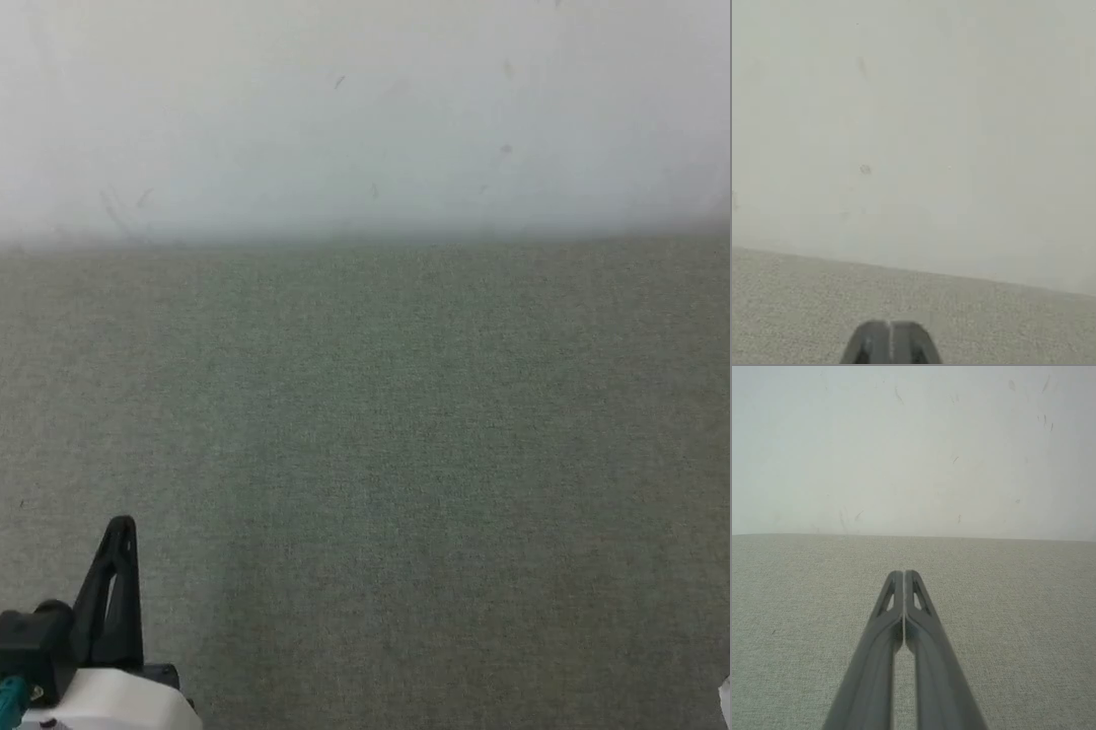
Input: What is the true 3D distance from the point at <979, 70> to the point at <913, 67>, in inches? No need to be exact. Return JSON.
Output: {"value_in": 2}
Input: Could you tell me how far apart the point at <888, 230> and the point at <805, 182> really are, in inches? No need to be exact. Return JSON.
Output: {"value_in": 4}
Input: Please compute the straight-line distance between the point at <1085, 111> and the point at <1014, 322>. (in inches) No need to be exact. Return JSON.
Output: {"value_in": 8}
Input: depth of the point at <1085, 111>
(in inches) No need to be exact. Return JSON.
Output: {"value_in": 20}
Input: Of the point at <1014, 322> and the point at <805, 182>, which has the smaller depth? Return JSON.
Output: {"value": "point at <1014, 322>"}
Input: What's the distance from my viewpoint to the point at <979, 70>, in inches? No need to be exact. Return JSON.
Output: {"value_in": 20}
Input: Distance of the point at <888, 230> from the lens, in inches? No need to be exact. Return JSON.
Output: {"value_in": 23}
